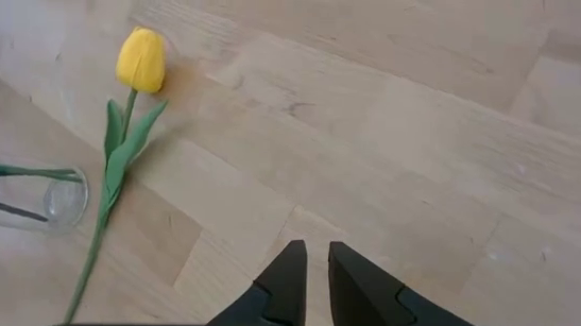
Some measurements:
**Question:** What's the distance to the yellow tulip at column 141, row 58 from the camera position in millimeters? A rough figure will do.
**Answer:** approx. 248 mm

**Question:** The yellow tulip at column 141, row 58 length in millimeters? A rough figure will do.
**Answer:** approx. 45 mm

